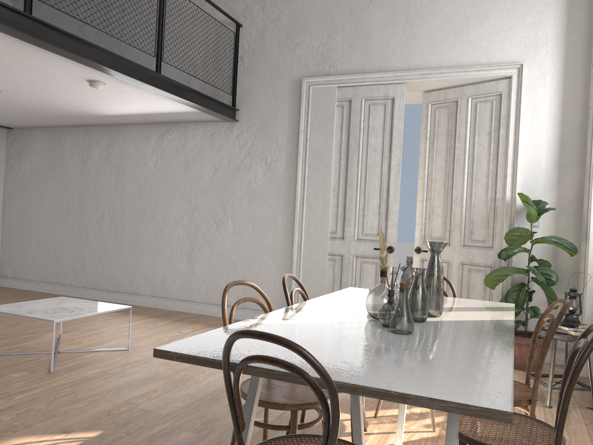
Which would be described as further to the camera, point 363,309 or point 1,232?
point 1,232

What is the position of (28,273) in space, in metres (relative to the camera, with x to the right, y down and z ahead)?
(-4.07, 0.70, 7.80)

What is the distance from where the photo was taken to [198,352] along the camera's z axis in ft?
5.53

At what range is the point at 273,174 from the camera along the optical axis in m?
6.20

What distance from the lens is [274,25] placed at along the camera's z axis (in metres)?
6.23

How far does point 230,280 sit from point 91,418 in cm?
342

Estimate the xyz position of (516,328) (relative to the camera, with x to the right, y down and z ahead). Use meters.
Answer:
(1.98, 0.91, 4.61)

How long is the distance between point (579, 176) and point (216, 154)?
4.08 meters

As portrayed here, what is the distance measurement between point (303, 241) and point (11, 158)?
5077 millimetres

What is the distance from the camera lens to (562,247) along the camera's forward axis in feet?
15.0

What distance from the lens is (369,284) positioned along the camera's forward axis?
5759 millimetres

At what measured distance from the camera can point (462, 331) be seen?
227 cm

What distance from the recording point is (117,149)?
716 centimetres

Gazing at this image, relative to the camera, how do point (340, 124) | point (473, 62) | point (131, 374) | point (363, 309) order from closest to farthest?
point (363, 309)
point (131, 374)
point (473, 62)
point (340, 124)

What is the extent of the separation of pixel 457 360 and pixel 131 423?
2076 millimetres

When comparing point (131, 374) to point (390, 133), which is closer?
point (131, 374)

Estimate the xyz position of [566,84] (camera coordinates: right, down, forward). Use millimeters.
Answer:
(2613, -1382, 4978)

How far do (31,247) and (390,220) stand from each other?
5.50 metres

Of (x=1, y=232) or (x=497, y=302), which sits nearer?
(x=497, y=302)

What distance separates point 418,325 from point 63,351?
3350mm

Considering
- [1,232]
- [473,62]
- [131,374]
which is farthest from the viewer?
[1,232]

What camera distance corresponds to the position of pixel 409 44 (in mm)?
5579

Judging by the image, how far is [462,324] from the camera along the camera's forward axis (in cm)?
246
